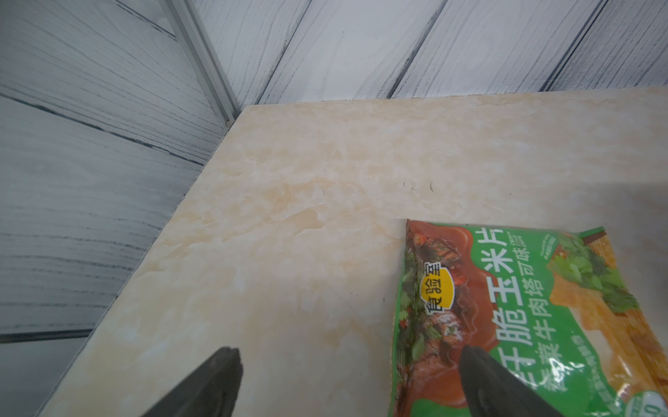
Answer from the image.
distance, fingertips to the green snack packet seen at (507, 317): 0.096 meters
